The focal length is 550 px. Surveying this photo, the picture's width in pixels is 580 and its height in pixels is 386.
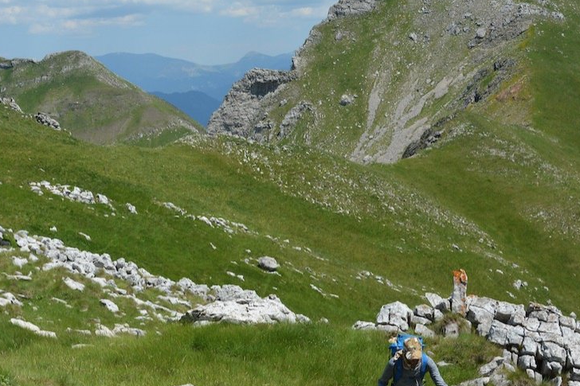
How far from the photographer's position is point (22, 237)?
27114 mm

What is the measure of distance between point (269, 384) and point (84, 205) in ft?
80.0

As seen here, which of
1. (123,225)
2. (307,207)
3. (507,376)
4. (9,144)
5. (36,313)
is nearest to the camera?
(507,376)

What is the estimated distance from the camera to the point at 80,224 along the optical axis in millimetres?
32423

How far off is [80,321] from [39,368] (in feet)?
22.6

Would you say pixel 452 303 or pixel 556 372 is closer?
pixel 556 372

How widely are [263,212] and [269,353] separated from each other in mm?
32055

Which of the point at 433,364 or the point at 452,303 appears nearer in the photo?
the point at 433,364

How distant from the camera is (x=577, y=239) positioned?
69.4 metres

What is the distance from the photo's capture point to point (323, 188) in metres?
57.5

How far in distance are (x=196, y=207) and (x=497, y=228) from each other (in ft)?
135

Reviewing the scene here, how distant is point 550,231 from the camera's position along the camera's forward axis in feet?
229

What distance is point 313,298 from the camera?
116 ft

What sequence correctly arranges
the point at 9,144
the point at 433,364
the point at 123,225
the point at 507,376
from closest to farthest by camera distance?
the point at 433,364 < the point at 507,376 < the point at 123,225 < the point at 9,144

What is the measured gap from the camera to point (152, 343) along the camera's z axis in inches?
693

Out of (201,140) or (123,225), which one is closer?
(123,225)

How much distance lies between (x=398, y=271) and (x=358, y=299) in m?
9.94

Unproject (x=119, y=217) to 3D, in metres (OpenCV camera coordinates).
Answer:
(-11.31, 1.63, 35.59)

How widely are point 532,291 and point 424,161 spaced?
31288mm

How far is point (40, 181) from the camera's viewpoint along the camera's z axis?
122 ft

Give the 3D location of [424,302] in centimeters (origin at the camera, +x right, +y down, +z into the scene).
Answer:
(967, 808, 4094)

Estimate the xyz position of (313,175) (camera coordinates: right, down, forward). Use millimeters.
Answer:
(2325, -1727, 59178)

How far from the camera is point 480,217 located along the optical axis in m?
70.5
